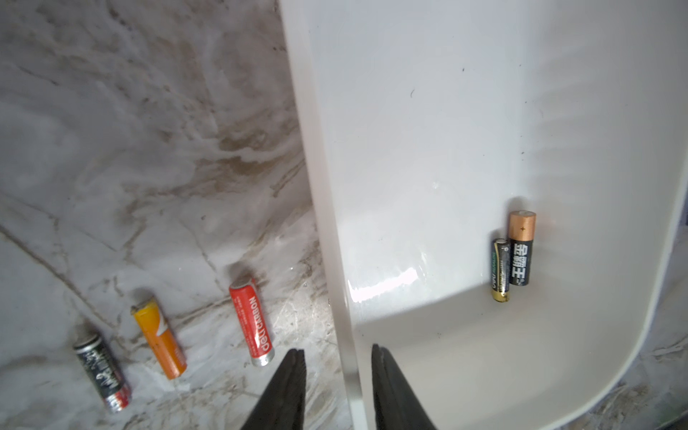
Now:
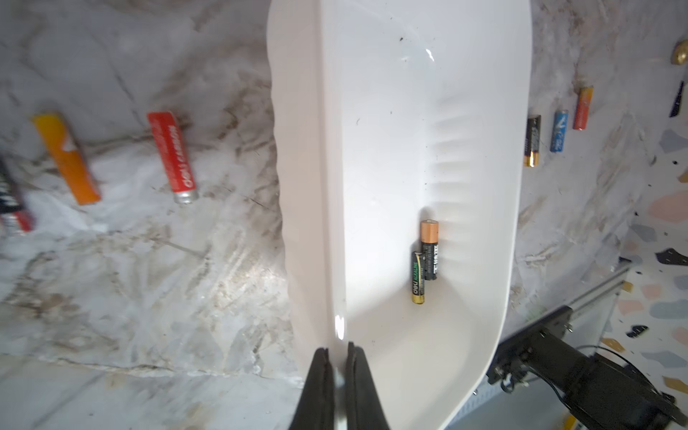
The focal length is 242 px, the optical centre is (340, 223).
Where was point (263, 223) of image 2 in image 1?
[336, 361]
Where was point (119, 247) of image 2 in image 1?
[200, 402]
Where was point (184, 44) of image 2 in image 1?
[262, 211]
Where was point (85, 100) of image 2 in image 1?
[175, 280]
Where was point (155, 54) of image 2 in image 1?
[236, 226]
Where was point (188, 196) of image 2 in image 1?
[265, 357]
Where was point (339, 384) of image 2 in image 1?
moved
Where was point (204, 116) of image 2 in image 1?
[279, 271]
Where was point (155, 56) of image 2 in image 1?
[236, 228]
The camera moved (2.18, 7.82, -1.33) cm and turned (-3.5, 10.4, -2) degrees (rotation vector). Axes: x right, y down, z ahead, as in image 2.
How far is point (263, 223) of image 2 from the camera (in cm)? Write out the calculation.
In image 1: (336, 361)
Lens distortion: small, but non-square pixels can throw off triangulation
Estimated depth: about 18.2 cm
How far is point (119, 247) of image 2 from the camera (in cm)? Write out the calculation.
In image 1: (200, 402)
Lens distortion: small, but non-square pixels can throw off triangulation
Estimated depth: about 15.2 cm
